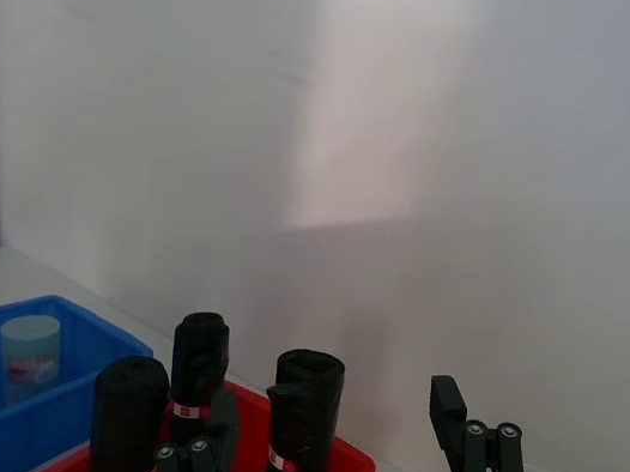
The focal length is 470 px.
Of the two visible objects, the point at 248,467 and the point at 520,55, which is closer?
the point at 520,55

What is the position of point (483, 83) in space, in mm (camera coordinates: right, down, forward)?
(134, -122, 375)

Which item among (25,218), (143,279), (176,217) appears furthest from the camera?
(25,218)

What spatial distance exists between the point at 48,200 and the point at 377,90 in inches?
23.41

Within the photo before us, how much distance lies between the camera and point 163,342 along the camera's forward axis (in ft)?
2.07

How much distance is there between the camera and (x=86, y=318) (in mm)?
507

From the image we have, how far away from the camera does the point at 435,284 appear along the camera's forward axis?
422 millimetres

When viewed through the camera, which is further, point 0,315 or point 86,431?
point 0,315

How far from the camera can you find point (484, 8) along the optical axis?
1.199ft

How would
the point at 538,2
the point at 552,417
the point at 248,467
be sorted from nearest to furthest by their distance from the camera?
1. the point at 538,2
2. the point at 552,417
3. the point at 248,467

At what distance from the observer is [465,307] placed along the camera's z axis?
409 mm

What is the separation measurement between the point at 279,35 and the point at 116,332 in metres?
0.35

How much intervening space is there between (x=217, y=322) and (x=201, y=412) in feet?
0.23

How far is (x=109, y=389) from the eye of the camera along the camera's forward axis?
0.27 m

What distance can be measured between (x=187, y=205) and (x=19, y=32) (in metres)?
0.44

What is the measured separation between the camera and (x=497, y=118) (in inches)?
14.67

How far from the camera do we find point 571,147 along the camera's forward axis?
0.34m

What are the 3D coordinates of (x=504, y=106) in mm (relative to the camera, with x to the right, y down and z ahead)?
(149, -102, 368)

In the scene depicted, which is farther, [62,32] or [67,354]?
[62,32]

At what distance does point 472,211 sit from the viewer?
0.39 meters

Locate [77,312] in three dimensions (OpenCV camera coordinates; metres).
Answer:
(-0.260, 0.084, 0.517)

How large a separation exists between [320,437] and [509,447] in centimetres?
20.7

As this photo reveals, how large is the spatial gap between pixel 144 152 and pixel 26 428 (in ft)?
1.16
